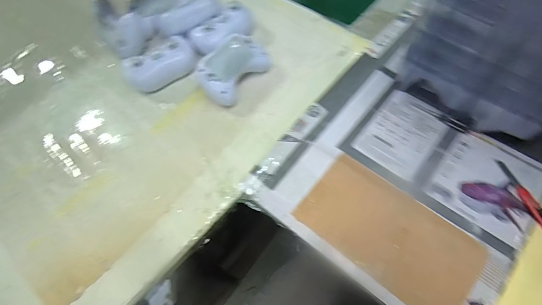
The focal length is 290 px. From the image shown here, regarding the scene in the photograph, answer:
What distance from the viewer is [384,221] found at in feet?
1.196

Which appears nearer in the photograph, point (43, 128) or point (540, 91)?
point (540, 91)

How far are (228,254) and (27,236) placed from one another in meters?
0.494

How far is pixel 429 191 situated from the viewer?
35.8cm

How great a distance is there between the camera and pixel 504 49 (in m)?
0.295

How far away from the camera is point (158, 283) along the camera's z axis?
351 mm

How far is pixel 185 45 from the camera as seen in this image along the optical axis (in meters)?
0.480

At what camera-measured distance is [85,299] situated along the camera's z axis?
13.28 inches

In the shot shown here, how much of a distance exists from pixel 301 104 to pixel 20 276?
42.0 centimetres

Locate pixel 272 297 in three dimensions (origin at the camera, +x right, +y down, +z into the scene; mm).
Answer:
(4, 264, 518)

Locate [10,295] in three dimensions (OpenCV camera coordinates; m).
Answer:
(-0.304, 0.168, 0.357)

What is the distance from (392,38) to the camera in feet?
1.586

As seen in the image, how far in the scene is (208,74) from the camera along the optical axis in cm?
42.2

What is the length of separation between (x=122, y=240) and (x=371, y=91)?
15.73 inches

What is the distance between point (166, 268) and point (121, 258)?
58 millimetres

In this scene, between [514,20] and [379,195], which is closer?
[514,20]

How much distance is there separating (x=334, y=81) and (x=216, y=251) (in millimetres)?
554

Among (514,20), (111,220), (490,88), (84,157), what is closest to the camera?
(514,20)

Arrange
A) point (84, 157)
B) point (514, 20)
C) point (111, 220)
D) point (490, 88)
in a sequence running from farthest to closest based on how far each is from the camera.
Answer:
point (84, 157) → point (111, 220) → point (490, 88) → point (514, 20)

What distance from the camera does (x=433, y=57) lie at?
1.176 feet

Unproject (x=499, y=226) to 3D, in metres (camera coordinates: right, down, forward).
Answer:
(0.274, 0.089, 0.327)

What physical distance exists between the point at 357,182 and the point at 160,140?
28.8cm

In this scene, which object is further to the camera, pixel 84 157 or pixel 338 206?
pixel 84 157
